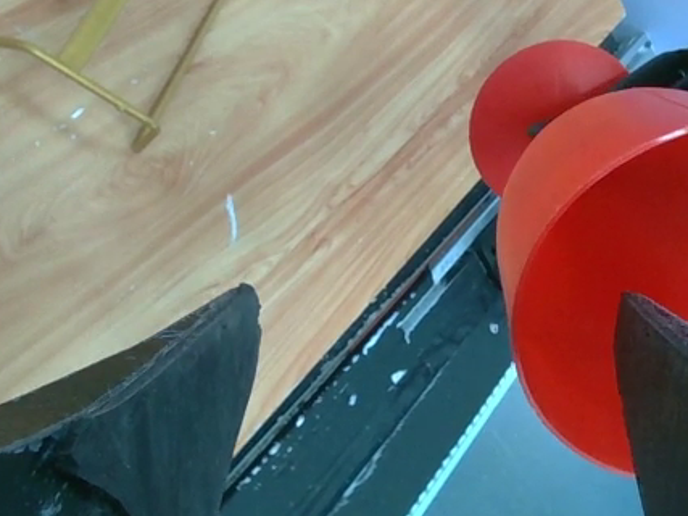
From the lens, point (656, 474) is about 11.4 centimetres away.
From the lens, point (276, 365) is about 45.9 centimetres away.
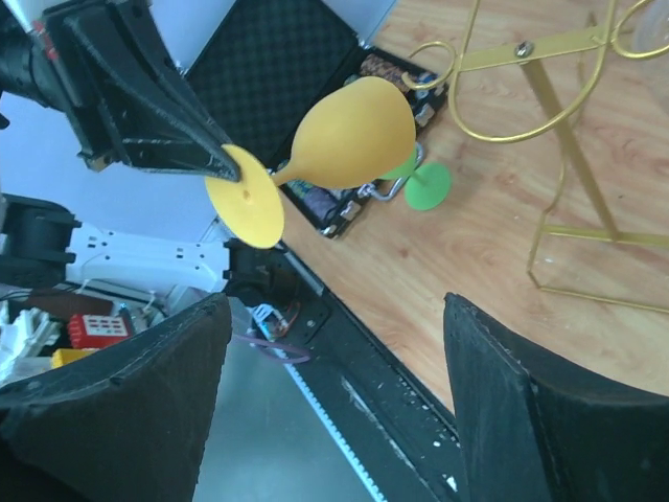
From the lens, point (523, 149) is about 57.4 centimetres away.
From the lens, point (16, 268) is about 51.0 centimetres away.
